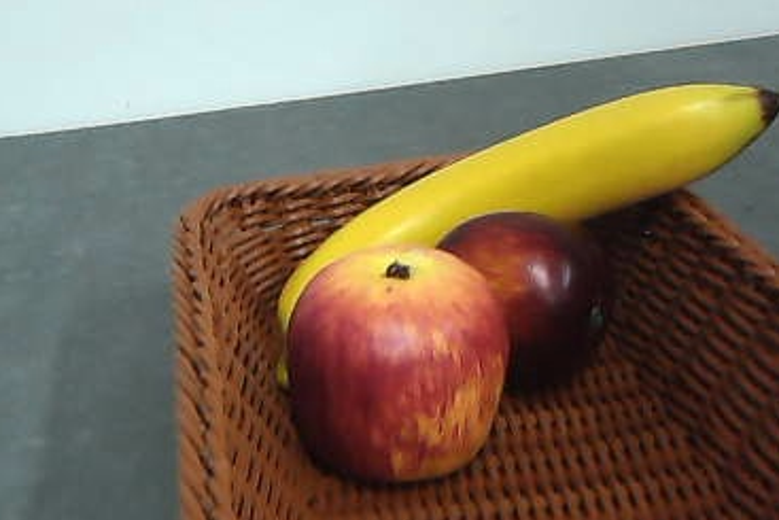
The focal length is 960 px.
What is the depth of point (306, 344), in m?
0.296
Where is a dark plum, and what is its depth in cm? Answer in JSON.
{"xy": [538, 285], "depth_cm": 32.2}
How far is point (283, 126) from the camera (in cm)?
66.6
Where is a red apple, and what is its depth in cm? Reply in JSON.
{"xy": [397, 364], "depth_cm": 27.7}
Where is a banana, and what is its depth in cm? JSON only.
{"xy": [550, 168], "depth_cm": 35.6}
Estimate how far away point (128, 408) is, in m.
0.384
